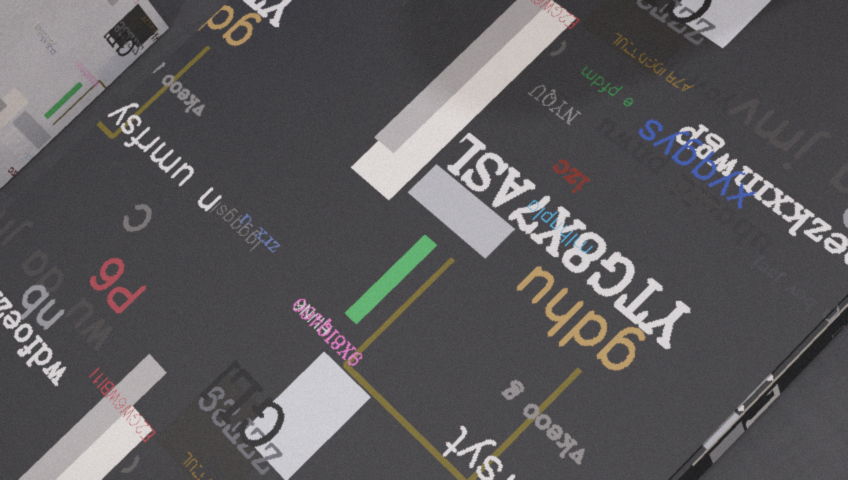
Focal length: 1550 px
Input: Report the depth value at the surface at x=59, y=332. Tell me briefly.
Output: 0.350m from the camera.
Input: At what distance from the camera does the surface at x=157, y=180 appear? Tell me briefly.
Output: Close to 0.362m.
Input: Please verify whether the lens is less than 0.26m from the surface at x=222, y=427.
Output: nope
